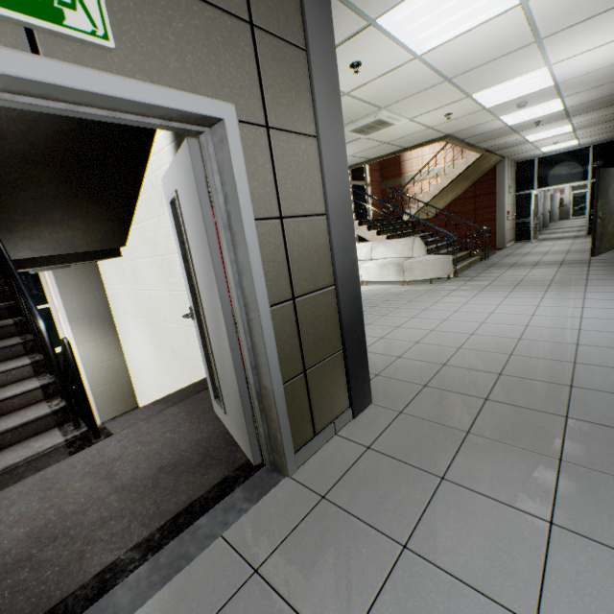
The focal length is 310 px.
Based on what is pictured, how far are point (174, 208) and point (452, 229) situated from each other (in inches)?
515

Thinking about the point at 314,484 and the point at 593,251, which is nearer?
the point at 314,484

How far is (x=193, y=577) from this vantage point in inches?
57.1

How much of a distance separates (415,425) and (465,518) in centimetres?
78

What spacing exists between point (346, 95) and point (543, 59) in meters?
2.60

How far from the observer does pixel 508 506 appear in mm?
1574

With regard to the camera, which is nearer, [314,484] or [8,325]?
[314,484]

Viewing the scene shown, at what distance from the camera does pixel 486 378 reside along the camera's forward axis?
110 inches

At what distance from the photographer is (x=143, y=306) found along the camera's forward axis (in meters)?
5.27

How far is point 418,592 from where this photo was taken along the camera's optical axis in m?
1.26

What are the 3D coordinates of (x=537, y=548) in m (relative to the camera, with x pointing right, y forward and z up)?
(1.02, 1.36, -1.07)

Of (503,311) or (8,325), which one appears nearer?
(8,325)

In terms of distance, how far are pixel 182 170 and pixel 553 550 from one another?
106 inches

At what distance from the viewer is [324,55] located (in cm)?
202

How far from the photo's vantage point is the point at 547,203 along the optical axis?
1798cm

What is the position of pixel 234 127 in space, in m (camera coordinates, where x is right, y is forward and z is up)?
(-0.37, 1.56, 0.91)

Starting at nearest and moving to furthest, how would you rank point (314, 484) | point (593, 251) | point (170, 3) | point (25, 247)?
1. point (170, 3)
2. point (314, 484)
3. point (25, 247)
4. point (593, 251)

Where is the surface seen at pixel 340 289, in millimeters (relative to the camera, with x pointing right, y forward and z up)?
(244, 2264, 131)

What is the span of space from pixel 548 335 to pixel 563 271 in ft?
14.1

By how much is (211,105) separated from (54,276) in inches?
246

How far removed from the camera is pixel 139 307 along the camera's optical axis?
5414 millimetres

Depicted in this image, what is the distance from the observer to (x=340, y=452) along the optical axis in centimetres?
213

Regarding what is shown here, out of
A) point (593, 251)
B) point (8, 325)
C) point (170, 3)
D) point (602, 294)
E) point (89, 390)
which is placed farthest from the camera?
point (593, 251)
